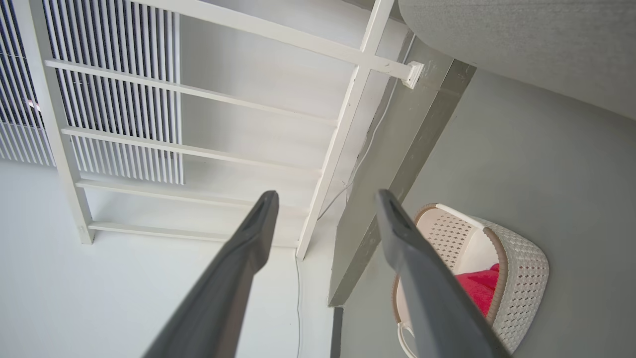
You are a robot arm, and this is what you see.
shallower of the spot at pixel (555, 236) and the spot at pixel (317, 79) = spot at pixel (555, 236)
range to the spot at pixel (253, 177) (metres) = 1.12
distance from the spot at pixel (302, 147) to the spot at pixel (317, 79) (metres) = 0.29
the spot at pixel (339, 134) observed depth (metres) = 0.80
